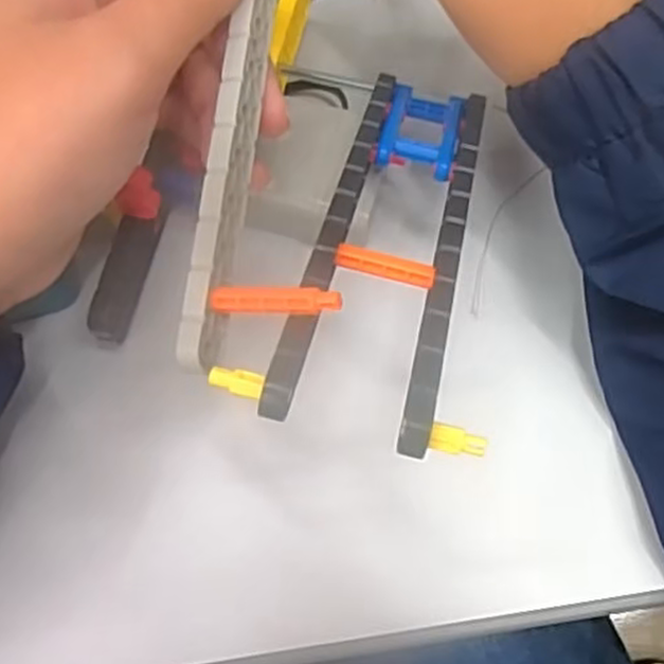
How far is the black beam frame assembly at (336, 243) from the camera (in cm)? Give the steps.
Endpoints: (375, 83), (284, 419)
Physical span ~ 9.8 cm
Span in the image = sqrt((375 - 284)**2 + (419 - 83)**2) = 348 px
Focal length ~ 790 px
Distance from the camera = focal length * physical span / span in the image = 790 * 9.8 / 348 = 22.2 cm
